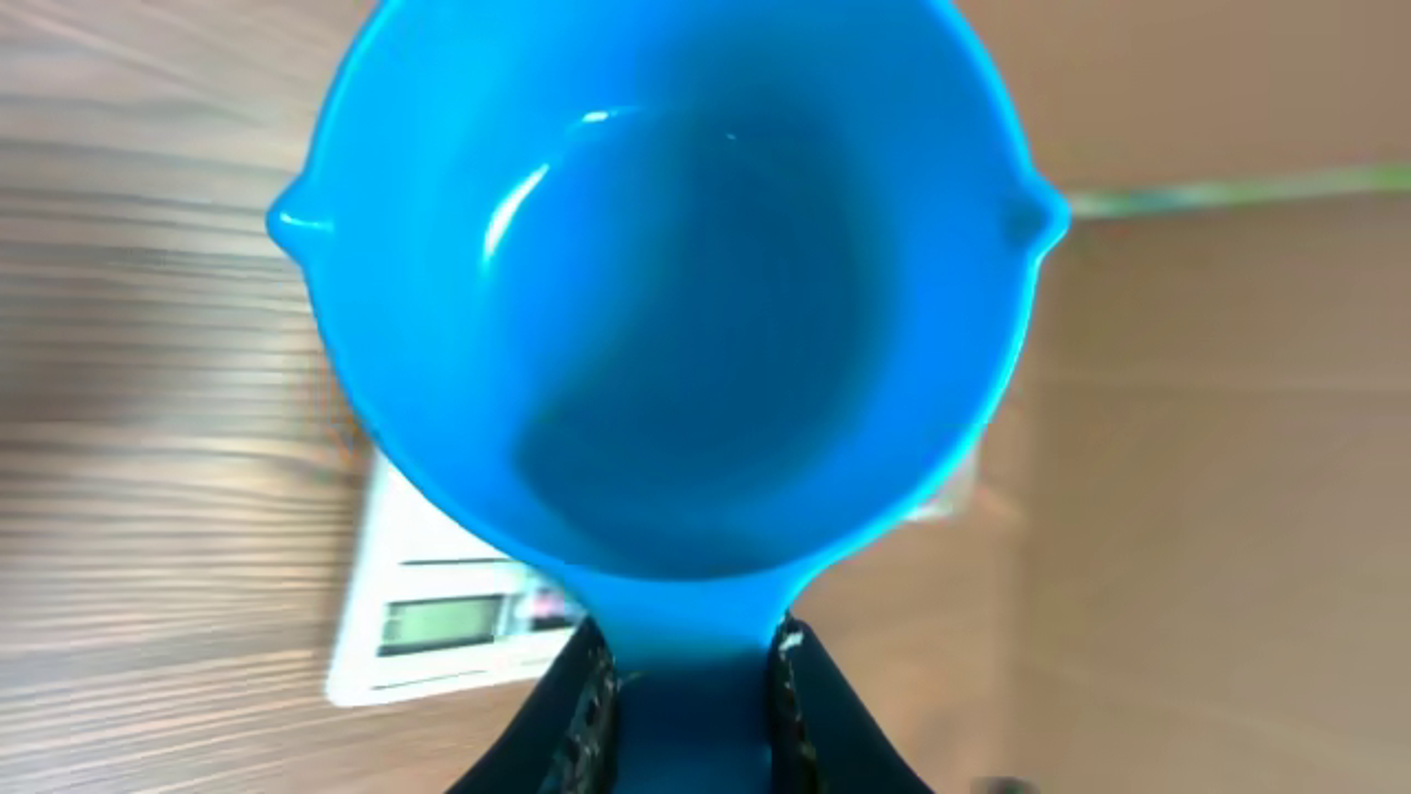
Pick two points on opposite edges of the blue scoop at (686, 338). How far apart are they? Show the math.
Real span ≈ 8.2 cm
Edge pixels: (322, 118), (933, 488)
Span in the image = √((933 - 322)² + (488 - 118)²) = 714 px
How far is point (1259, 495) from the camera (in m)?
0.784
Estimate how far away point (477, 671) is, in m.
0.330
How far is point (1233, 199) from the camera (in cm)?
83.3
